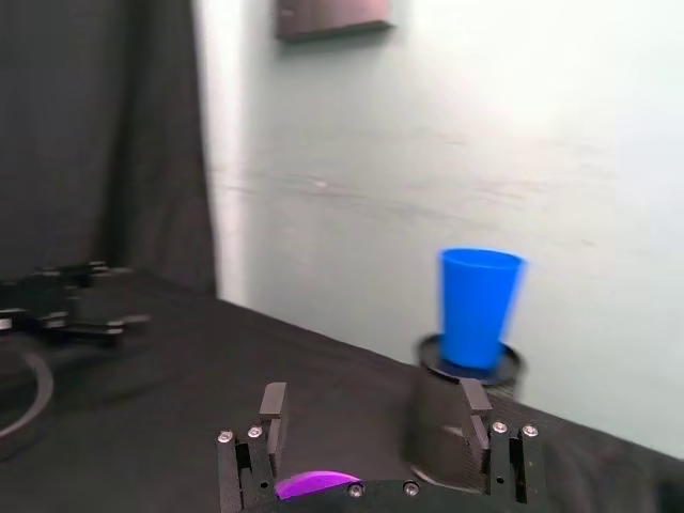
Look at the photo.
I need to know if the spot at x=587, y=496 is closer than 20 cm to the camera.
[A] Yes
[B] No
[B]

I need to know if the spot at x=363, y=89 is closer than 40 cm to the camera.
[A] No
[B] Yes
[A]

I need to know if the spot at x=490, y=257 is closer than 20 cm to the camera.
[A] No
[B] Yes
[A]

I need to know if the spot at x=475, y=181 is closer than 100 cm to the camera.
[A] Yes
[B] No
[A]

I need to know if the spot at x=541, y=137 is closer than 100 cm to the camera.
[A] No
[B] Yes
[B]

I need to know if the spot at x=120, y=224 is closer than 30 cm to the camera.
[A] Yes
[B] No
[B]

